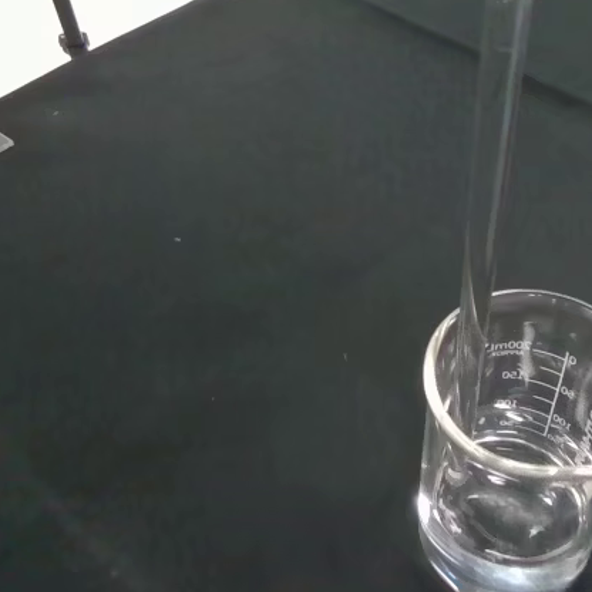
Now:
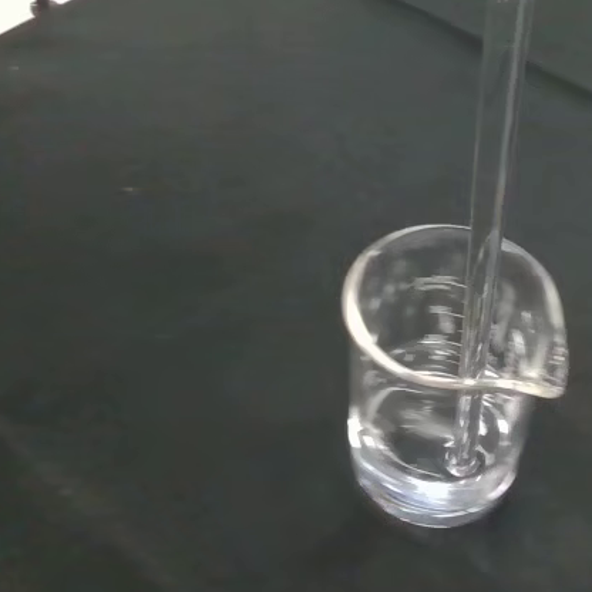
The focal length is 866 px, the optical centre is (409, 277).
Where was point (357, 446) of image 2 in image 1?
[431, 527]
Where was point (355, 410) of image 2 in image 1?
[426, 488]
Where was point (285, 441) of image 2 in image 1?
[345, 514]
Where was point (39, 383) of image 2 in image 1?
[86, 451]
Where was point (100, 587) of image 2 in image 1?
out of view
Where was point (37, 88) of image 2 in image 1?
[78, 134]
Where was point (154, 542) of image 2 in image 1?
out of view
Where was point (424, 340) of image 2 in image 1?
[495, 407]
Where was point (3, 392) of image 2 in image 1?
[49, 460]
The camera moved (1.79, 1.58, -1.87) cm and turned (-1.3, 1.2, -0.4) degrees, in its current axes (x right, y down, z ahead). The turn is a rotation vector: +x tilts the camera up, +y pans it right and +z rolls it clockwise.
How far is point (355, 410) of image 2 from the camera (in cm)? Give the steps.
Match in image 1: (426, 488)
Lens distortion: small
Without the rotation = (426, 488) rotated by (1.3, -1.2, 0.4) degrees = (406, 467)
Shift in y = 467 - 410 = 57 px
Pixels from centre = 467 - 277 = 190 px
Depth = (focal length * move down - pixels from centre * move ahead) / shift = (866 * 1.58 - 190 * (-1.87)) / 57 = (1368.28 - (-355.3)) / 57 = 1723.58 / 57 = 30.2 cm
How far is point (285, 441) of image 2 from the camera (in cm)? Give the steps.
Match in image 1: (345, 514)
Lens distortion: small
Without the rotation = (345, 514) rotated by (1.3, -1.2, 0.4) degrees = (326, 493)
Shift in y = 493 - 441 = 52 px
Pixels from centre = 493 - 277 = 216 px
Depth = (focal length * move down - pixels from centre * move ahead) / shift = (866 * 1.58 - 216 * (-1.87)) / 52 = (1368.28 - (-403.92)) / 52 = 1772.2 / 52 = 34.1 cm
